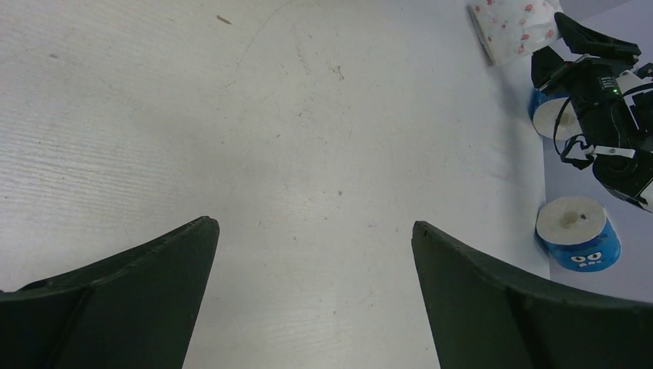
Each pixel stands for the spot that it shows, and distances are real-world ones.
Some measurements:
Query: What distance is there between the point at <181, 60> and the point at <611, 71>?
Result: About 563 mm apart.
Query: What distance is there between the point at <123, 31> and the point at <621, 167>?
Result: About 556 mm apart.
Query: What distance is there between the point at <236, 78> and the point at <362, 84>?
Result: About 151 mm apart.
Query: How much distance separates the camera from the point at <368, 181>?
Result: Approximately 361 mm.
